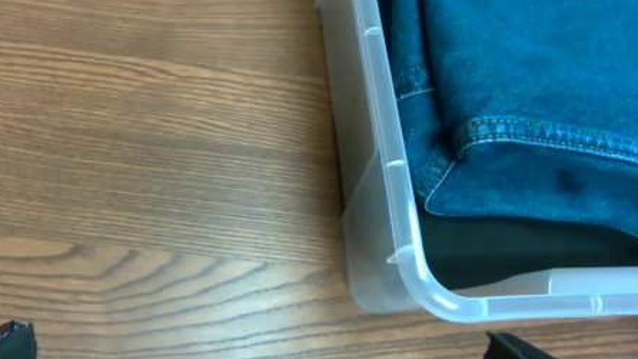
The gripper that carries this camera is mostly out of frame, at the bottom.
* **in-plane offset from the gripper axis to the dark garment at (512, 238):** 15 cm right; 7 cm down.
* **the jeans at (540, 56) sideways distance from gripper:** 16 cm right.
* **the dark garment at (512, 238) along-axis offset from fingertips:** 16 cm.
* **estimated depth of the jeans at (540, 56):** 26 cm.
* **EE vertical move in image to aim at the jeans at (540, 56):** Up.
